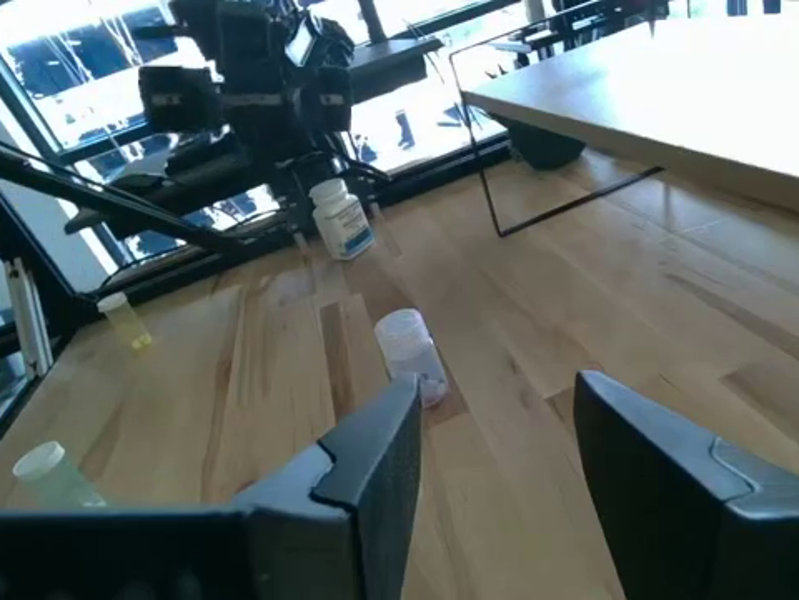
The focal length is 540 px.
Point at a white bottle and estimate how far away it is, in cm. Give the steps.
Location: (338, 215)
Opposite edges: (323, 181), (356, 255)
Size in pixels = √((356 − 323)² + (255 − 181)²) = 81 px
Physical size ≈ 8.8 cm
Depth = focal length × physical size / size in pixels = 540 × 8.8 / 81 = 58.7 cm
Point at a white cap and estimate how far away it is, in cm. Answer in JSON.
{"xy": [39, 460], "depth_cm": 32.9}
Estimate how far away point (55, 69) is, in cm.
272.7
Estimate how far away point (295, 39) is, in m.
0.522
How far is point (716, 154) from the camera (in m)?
0.208
